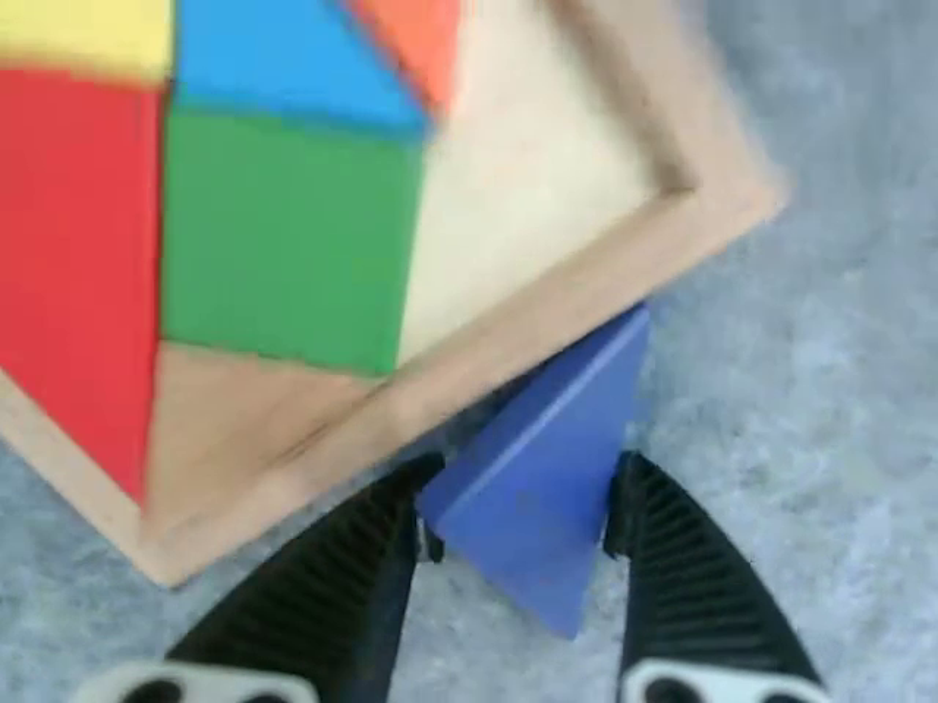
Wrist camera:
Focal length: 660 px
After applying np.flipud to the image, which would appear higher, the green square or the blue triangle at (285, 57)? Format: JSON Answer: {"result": "the green square"}
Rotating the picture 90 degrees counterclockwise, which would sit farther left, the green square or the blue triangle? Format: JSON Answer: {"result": "the blue triangle"}
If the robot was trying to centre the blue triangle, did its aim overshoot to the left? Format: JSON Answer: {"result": "no"}
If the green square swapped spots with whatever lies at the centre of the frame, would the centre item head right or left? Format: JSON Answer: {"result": "left"}
